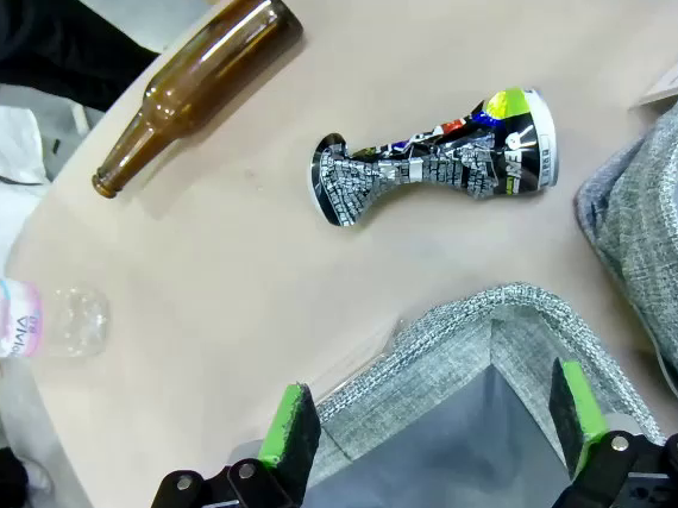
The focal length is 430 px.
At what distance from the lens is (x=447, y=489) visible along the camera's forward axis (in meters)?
0.22

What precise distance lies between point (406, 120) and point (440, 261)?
0.299ft

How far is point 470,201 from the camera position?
24.2 cm

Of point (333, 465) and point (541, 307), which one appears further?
point (333, 465)

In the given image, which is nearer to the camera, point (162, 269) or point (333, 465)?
point (333, 465)

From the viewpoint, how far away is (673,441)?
0.07 metres

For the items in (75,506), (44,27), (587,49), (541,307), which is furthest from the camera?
(75,506)

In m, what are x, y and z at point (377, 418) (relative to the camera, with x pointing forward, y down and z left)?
(0.229, 0.092, -0.021)

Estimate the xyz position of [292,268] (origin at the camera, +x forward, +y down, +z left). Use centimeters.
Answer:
(27.2, 0.9, 3.0)

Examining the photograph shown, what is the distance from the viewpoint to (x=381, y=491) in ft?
0.75

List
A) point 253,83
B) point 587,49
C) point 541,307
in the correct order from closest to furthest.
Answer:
point 541,307, point 587,49, point 253,83

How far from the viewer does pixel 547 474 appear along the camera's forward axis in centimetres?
19.9

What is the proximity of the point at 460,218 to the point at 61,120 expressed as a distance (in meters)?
2.08

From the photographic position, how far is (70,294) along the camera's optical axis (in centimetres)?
31.3

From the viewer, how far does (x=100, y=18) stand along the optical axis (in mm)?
766

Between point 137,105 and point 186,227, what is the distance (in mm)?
137

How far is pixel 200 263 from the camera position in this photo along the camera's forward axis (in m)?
0.29

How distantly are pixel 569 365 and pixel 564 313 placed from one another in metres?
0.03

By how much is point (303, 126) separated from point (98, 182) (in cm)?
16.6

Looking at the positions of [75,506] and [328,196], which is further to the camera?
[75,506]

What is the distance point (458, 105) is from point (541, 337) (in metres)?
0.15

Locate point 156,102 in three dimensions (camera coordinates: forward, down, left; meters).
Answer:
(0.270, -0.106, 0.127)

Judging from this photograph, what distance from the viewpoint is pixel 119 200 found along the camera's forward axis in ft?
1.09
